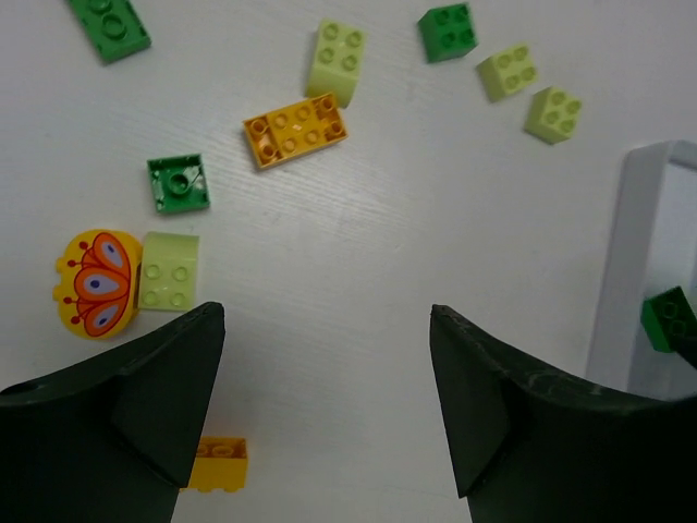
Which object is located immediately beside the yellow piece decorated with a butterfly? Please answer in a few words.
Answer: A pale green toy brick
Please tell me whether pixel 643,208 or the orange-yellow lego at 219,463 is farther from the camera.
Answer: pixel 643,208
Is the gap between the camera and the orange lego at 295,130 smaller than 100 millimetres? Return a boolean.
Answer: false
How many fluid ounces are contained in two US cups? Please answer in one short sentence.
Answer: Two US cups contain 16 US fluid ounces.
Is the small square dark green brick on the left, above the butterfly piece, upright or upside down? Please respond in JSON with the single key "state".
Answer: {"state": "upside down"}
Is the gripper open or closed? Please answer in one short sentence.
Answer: The gripper is open.
